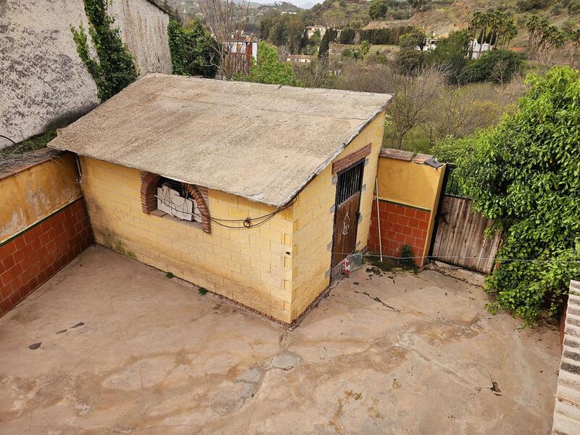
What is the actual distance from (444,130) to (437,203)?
1030 cm

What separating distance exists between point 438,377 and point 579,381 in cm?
204

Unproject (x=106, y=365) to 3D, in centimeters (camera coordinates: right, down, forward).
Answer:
(-307, 248, 609)

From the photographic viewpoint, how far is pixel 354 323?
7105 mm

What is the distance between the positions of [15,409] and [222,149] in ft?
17.0

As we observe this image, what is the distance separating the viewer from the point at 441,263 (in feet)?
30.1

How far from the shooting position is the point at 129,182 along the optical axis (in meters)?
7.85

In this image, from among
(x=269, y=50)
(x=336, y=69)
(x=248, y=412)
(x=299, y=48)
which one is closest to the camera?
(x=248, y=412)

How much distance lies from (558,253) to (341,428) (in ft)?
16.1

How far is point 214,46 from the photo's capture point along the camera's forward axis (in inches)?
615

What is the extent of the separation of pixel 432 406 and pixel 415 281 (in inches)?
135

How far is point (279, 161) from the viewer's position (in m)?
6.19

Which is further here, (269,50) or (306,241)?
(269,50)

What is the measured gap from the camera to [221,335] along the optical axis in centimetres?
674

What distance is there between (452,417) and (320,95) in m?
6.76

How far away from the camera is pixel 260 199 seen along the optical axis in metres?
5.38

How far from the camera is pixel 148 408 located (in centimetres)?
539

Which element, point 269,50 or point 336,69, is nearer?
point 269,50

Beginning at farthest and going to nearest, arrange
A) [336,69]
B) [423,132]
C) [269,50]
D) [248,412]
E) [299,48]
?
1. [299,48]
2. [336,69]
3. [423,132]
4. [269,50]
5. [248,412]

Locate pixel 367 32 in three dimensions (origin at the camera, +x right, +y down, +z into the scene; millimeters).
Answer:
(12808, -30726, 60188)

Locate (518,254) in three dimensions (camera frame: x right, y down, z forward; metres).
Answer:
(4.46, 0.73, 7.08)

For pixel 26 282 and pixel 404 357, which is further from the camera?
pixel 26 282

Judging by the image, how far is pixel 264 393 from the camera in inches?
223
